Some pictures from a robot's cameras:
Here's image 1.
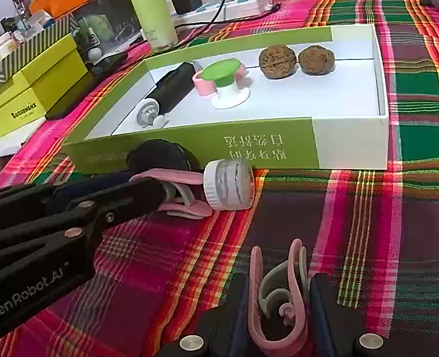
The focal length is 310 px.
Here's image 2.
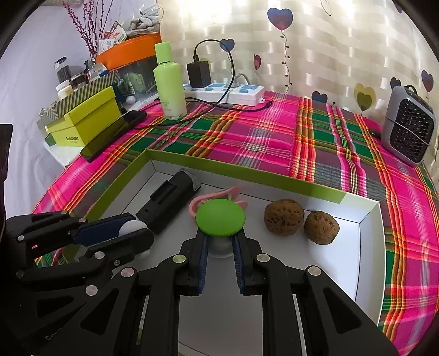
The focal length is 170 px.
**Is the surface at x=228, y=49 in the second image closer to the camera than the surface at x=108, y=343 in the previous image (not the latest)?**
No.

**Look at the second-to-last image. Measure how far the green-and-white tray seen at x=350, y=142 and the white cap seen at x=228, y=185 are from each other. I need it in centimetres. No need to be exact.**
6

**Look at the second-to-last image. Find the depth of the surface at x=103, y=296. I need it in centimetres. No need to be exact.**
16

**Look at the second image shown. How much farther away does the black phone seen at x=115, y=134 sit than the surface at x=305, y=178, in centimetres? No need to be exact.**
11

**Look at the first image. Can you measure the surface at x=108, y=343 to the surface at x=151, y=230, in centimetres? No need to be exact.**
7

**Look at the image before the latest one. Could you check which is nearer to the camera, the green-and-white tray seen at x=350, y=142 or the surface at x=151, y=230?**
green-and-white tray seen at x=350, y=142

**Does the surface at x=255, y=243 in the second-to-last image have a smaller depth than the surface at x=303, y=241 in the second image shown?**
No.

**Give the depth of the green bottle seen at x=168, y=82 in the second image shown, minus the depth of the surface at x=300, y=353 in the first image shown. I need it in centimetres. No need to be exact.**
14

